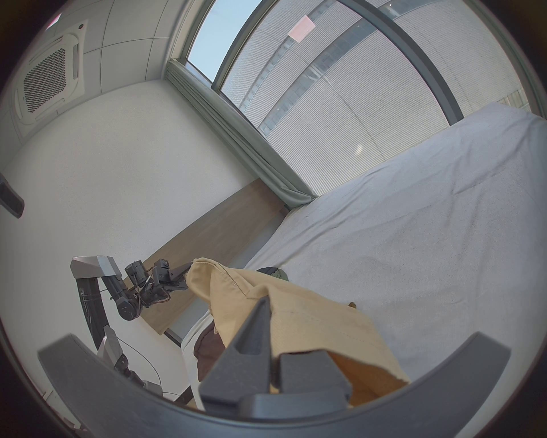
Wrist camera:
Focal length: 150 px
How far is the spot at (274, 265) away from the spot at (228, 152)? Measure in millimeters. 1200
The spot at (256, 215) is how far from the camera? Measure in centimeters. 126.8
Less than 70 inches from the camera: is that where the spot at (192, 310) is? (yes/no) Yes.
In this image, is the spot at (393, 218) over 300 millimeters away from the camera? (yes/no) Yes.
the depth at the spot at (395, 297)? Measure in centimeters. 21.0
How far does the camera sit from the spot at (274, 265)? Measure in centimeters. 71.0
